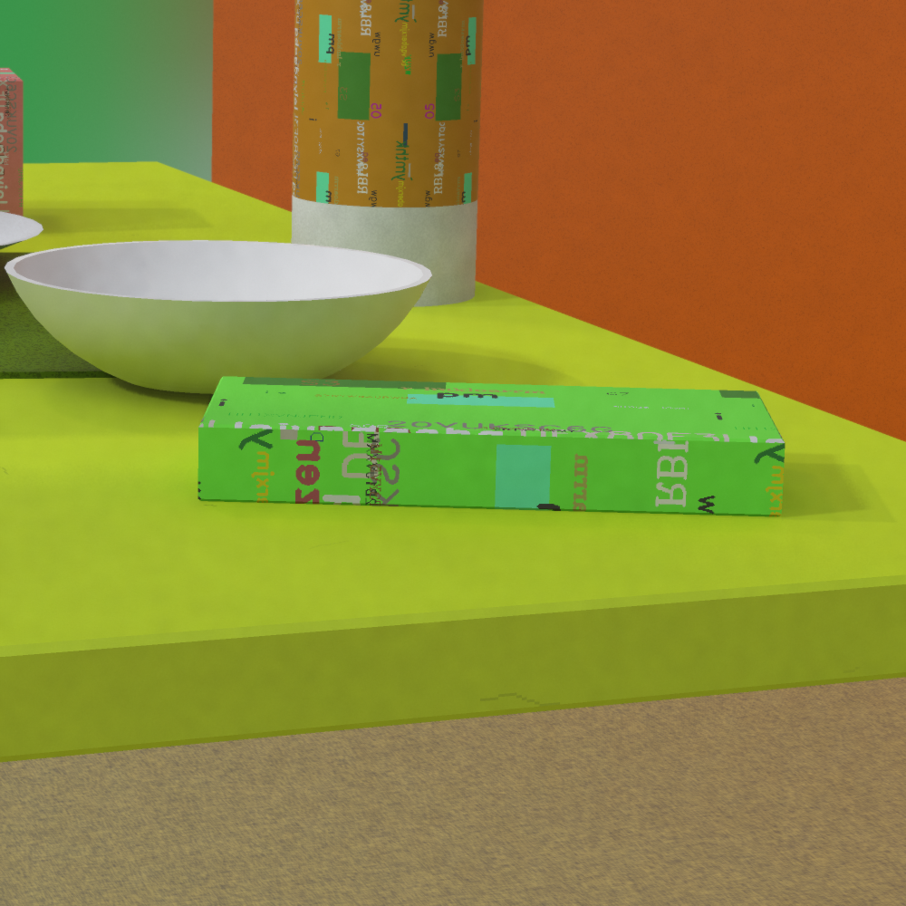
[INFO] spatial distance the bowl at (216, 328) to the box at (490, 447): 0.15m
[INFO] sensor-to-bowl at (216, 328) distance: 0.93m
[INFO] range the spot at pixel (17, 160) to the spot at pixel (743, 128): 3.69m
[INFO] range the spot at pixel (852, 23) to the spot at pixel (18, 320): 3.75m
